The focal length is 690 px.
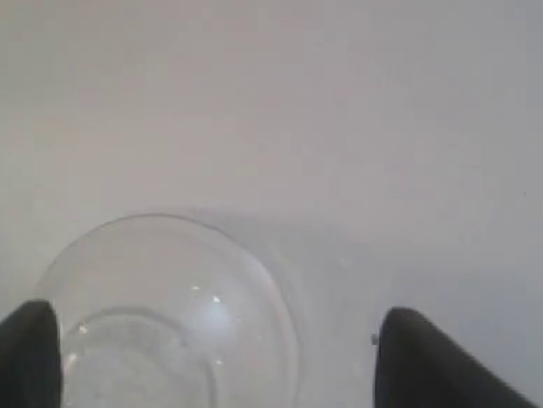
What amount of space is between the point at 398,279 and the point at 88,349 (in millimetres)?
105

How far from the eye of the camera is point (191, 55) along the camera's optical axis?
0.227 m

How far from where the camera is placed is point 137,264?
228 millimetres

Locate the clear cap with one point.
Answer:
(171, 355)

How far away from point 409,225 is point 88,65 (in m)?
0.118

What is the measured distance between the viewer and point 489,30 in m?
0.225

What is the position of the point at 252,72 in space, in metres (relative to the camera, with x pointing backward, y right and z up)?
(-0.227, -0.006, 0.043)

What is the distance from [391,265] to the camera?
8.89 inches

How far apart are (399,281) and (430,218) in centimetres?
2.2

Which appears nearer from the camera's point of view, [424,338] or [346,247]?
[424,338]

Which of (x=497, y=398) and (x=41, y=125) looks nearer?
(x=497, y=398)

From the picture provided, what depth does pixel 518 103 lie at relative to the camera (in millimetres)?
225

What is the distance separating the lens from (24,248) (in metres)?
0.229

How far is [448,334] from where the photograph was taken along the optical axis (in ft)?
0.739

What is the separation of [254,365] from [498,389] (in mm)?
139

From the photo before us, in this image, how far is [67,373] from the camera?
229mm

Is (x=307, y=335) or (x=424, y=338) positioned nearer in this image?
(x=424, y=338)

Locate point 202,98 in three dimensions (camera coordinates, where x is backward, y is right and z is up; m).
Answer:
(-0.227, -0.023, 0.035)
